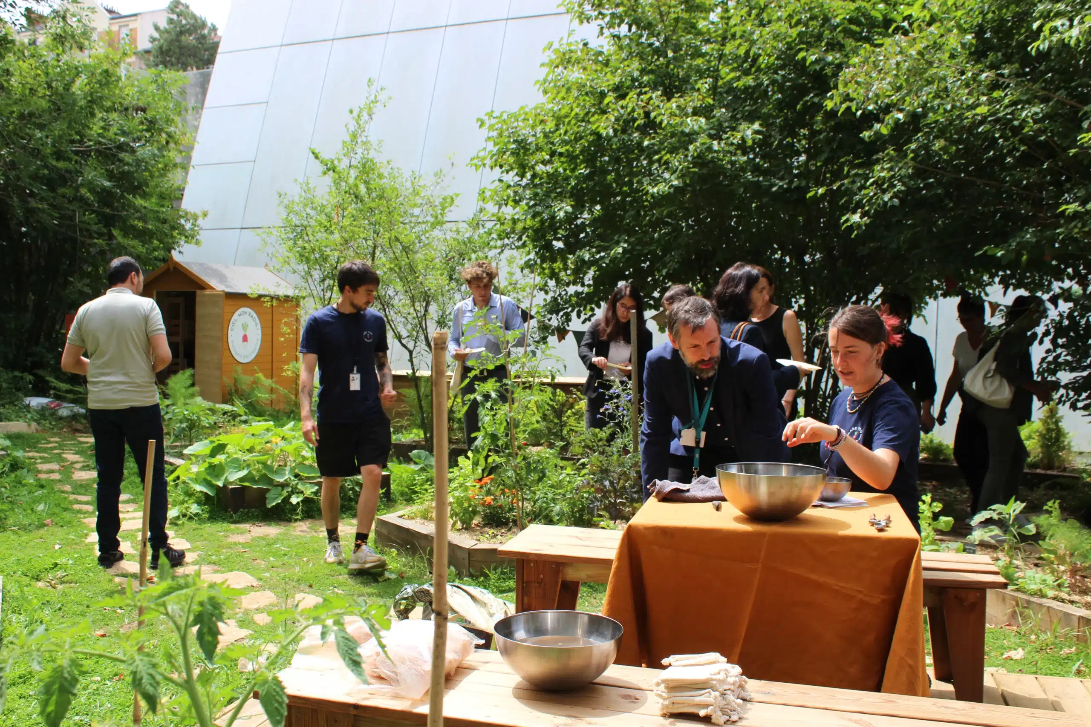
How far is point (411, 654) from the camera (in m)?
2.17
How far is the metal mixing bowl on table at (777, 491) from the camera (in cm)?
264.3
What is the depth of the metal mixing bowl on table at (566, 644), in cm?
206.8
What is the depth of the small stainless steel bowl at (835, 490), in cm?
302.3
